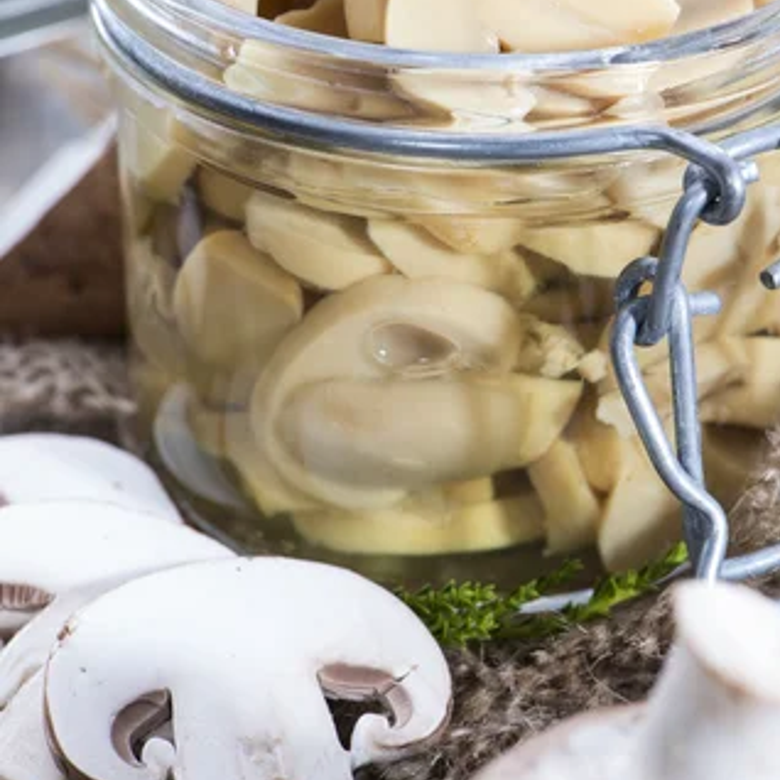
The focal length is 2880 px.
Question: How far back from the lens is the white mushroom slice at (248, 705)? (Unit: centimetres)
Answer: It's roughly 29.0 centimetres from the lens.

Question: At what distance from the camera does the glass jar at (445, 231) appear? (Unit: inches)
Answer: 11.9 inches from the camera.

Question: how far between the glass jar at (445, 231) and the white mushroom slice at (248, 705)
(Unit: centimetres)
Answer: approx 5.3 centimetres

